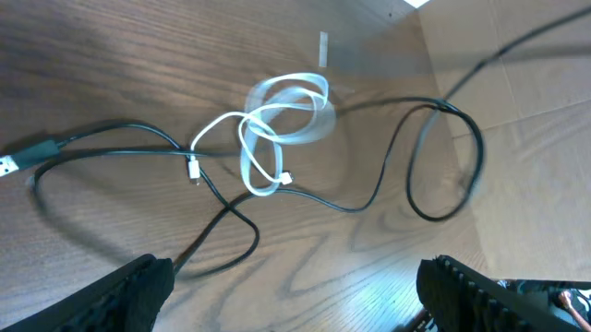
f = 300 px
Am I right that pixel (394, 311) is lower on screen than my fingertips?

yes

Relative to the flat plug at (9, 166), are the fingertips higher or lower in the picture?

lower

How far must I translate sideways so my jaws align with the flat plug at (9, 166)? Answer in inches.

left 8 inches

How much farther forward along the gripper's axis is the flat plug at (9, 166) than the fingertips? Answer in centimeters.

12 centimeters

